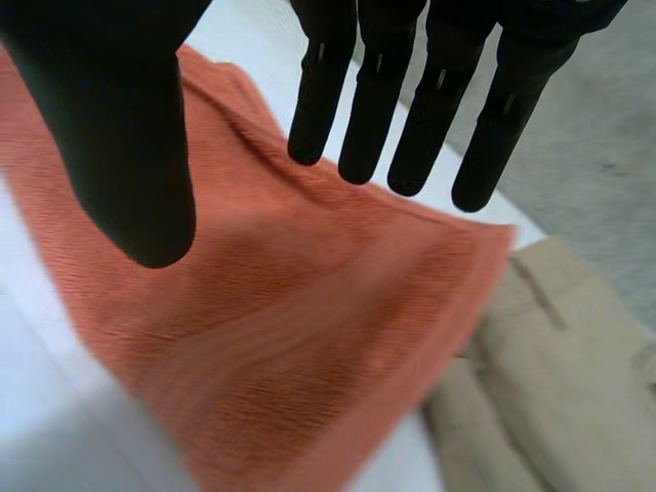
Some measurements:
Question: Give the depth of the surface at (570, 380) relative to the camera. Measure in cm.
Answer: 19.1 centimeters.

Question: the depth at the surface at (458, 409)? Measure in cm.
Answer: 18.7 centimeters.

Question: Which is further off, the surface at (609, 114) or the surface at (544, 458)?
Answer: The surface at (609, 114).

Question: From the viewpoint of this shot, is the surface at (74, 447) under 7.8 centimeters away? Write 1 for yes and 0 for no.
Answer: 0

Question: Find the distance between the surface at (51, 427) and the camera. Measure in cm.
Answer: 13.1 centimeters.

